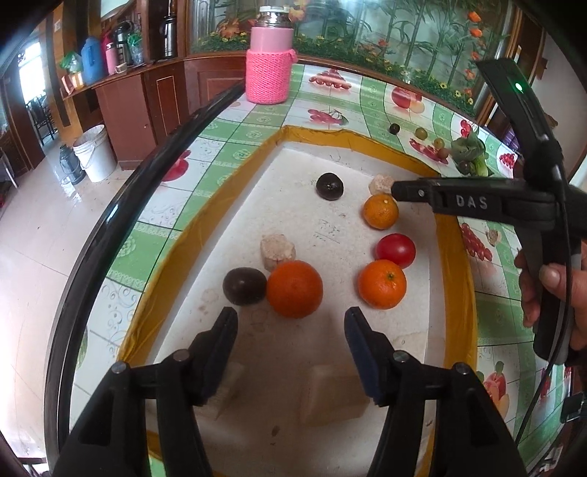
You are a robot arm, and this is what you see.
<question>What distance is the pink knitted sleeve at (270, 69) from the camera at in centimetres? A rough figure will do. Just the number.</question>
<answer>27</answer>
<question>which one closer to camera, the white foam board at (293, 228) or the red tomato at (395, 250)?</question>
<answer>red tomato</answer>
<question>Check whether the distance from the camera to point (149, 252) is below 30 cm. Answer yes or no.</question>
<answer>Yes</answer>
